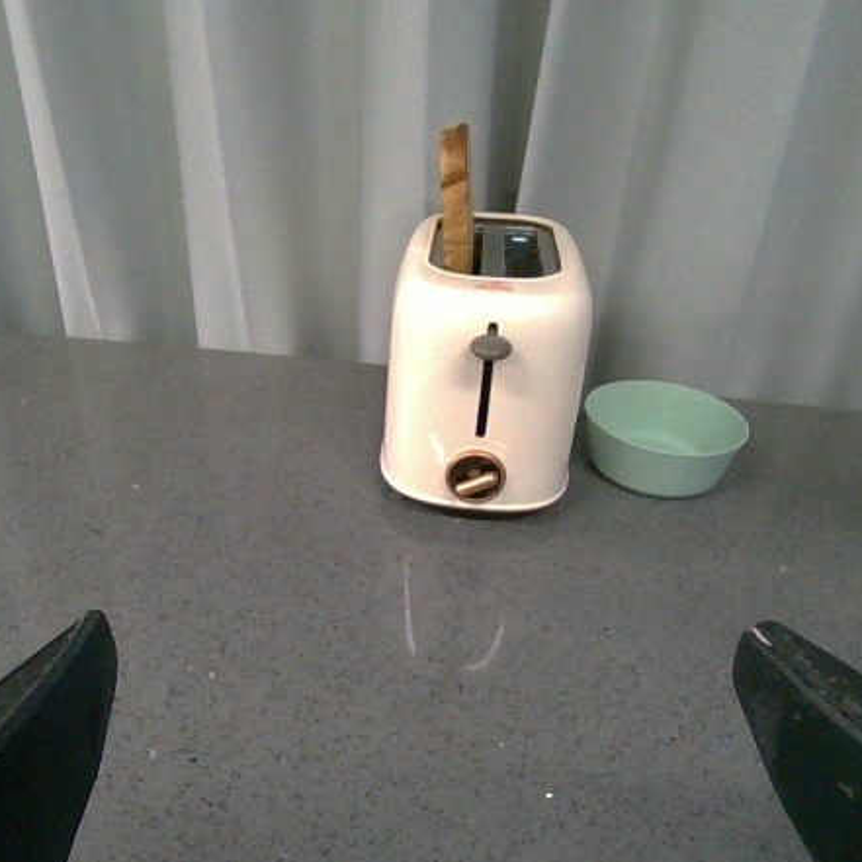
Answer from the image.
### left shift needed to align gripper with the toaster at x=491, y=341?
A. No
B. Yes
A. No

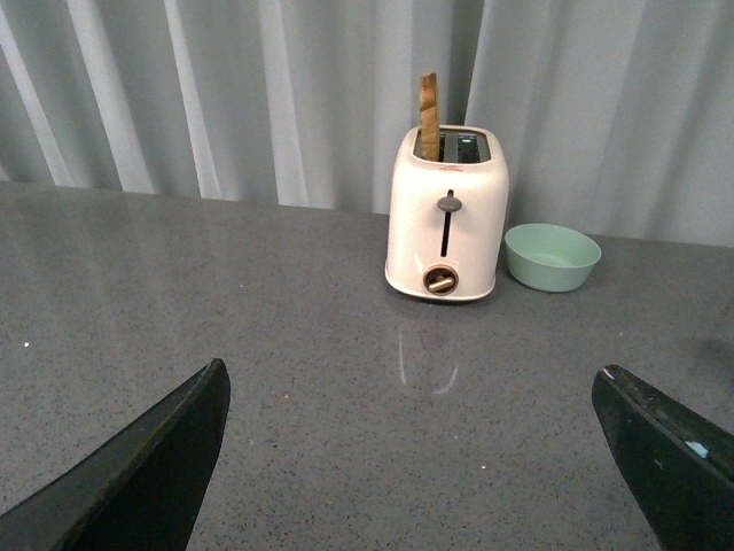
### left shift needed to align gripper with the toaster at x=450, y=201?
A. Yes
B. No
B. No

